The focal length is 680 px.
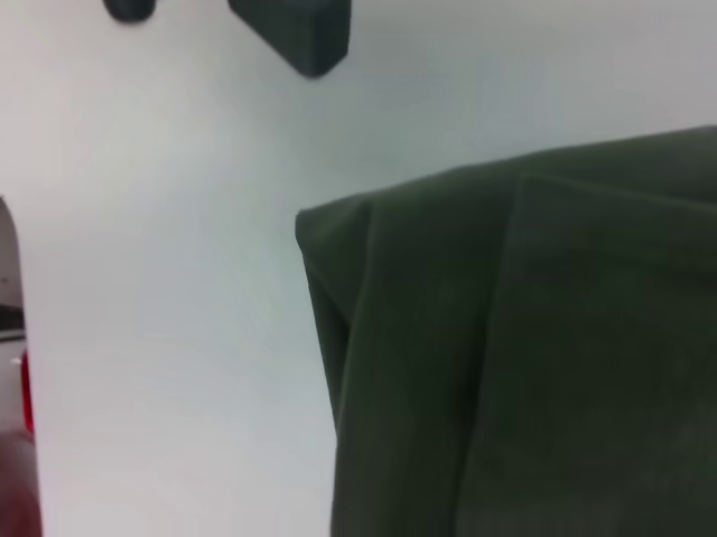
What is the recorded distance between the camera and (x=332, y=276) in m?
0.233

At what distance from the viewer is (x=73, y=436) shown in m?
0.251

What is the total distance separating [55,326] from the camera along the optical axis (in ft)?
0.849

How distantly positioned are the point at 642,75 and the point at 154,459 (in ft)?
0.732

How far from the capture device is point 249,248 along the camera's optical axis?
0.837 feet

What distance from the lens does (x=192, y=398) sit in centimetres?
24.9

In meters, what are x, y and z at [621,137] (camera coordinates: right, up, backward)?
(0.090, 0.047, -0.242)

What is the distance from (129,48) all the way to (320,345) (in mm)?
143

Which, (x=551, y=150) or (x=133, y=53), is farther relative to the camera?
(x=133, y=53)

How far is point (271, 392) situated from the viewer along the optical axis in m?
0.246

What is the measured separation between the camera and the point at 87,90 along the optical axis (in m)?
0.273

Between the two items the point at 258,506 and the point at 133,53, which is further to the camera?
the point at 133,53

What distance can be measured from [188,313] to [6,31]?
14.3cm

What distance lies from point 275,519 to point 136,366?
0.248 ft

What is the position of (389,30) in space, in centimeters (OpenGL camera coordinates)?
(0.9, 9.2, -26.3)

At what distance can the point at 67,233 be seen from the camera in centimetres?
26.4
